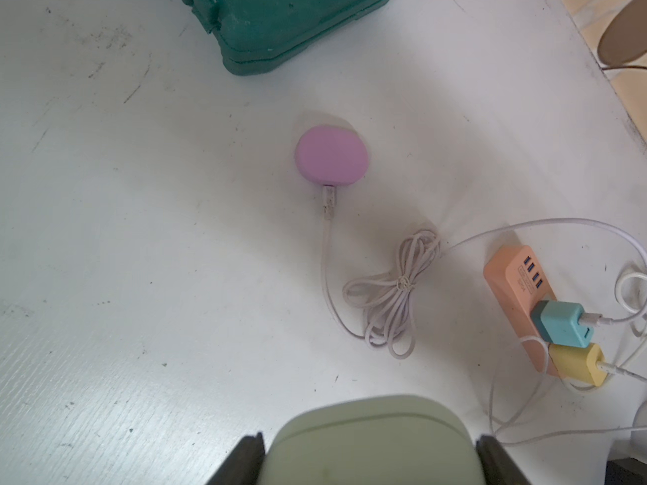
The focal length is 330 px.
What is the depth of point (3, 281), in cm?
19.8
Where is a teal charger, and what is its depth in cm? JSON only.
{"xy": [559, 322], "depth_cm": 33.3}
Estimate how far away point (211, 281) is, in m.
0.249
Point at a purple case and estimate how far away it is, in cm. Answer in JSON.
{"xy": [331, 153], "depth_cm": 26.9}
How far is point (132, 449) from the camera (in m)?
0.227
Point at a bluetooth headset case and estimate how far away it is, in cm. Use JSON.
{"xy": [368, 483], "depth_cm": 7.0}
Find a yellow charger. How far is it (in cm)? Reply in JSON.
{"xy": [577, 364], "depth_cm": 35.0}
